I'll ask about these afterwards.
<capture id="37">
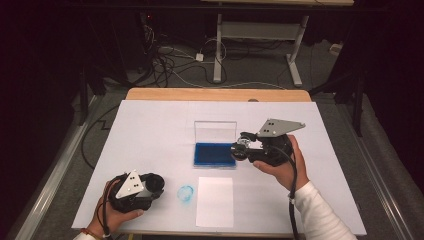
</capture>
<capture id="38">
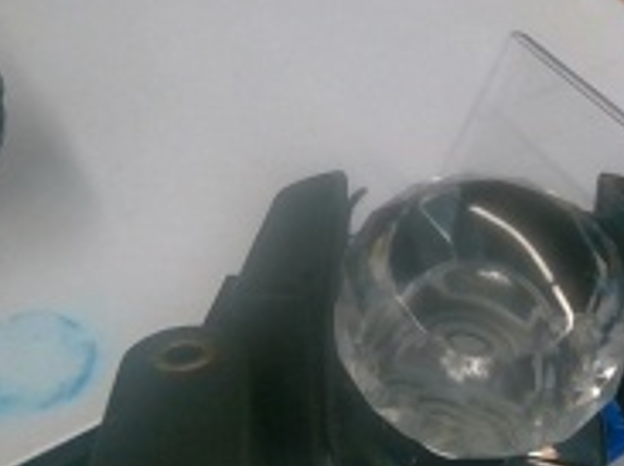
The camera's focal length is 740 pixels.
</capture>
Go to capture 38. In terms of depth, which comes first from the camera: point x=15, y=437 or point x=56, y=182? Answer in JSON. {"result": "point x=15, y=437"}
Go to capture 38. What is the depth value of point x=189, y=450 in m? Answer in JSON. {"result_m": 0.062}
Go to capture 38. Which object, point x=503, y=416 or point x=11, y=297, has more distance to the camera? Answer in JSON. {"result": "point x=11, y=297"}
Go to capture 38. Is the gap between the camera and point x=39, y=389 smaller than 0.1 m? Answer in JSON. {"result": false}
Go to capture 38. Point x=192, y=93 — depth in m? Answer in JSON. {"result_m": 0.400}
